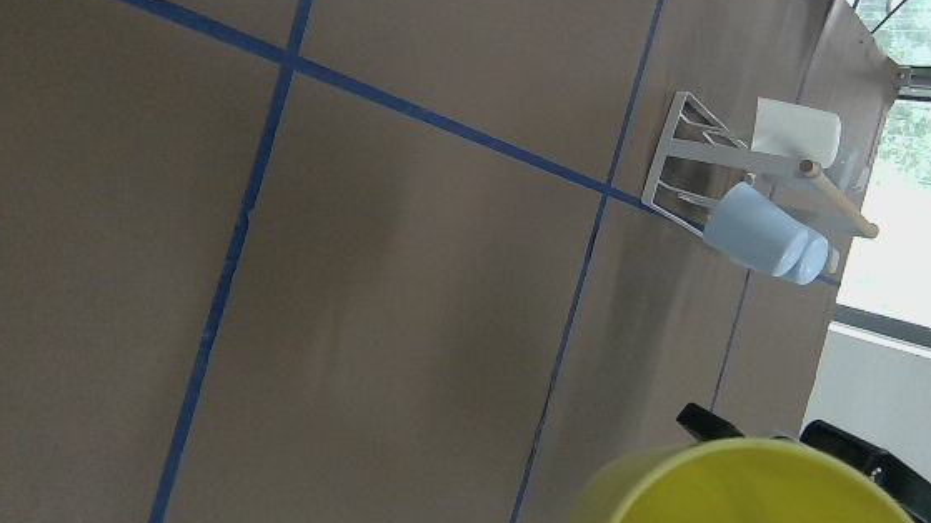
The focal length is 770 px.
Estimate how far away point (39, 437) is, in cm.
43.8
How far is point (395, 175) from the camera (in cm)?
59.0
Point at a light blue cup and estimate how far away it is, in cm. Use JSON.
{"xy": [746, 229], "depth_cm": 78.0}
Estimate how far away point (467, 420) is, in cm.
71.0
